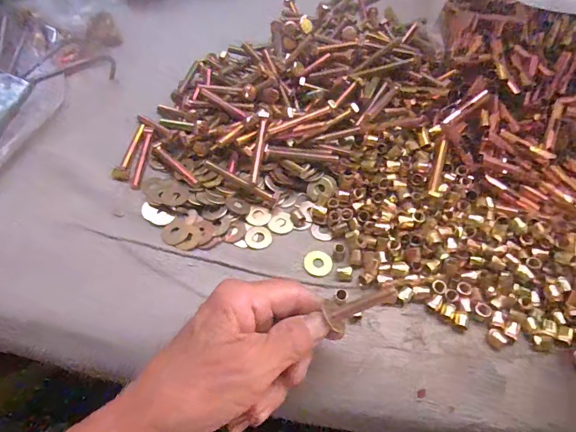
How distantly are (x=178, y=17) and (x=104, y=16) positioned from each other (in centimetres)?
11.1

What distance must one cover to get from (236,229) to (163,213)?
0.06 meters

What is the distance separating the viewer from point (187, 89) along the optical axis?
1.281 feet

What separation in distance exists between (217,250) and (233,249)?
0.01 m

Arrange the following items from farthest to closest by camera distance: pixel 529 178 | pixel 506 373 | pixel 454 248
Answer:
pixel 529 178, pixel 454 248, pixel 506 373

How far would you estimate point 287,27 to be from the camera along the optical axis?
14.98 inches

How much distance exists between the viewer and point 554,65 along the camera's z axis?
0.36 m

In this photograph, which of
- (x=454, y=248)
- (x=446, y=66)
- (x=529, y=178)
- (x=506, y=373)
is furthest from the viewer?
(x=446, y=66)

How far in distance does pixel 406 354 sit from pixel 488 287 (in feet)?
0.26

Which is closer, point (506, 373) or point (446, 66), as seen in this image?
point (506, 373)

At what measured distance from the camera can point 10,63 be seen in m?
0.32

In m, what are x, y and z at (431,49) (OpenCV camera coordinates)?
(0.137, -0.159, 0.367)

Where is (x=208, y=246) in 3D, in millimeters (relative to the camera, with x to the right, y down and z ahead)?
(-61, 24, 298)

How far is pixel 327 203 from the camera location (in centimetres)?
31.2

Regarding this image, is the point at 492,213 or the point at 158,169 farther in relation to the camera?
the point at 158,169

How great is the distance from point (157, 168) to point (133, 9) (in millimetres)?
282

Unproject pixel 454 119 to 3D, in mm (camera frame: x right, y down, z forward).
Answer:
(141, -82, 327)

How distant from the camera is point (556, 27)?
14.72 inches

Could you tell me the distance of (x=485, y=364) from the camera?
0.25 metres

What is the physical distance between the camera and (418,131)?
0.32 metres

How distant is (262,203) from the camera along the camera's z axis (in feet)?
1.05

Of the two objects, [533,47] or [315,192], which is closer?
[315,192]

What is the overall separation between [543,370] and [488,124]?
0.19m
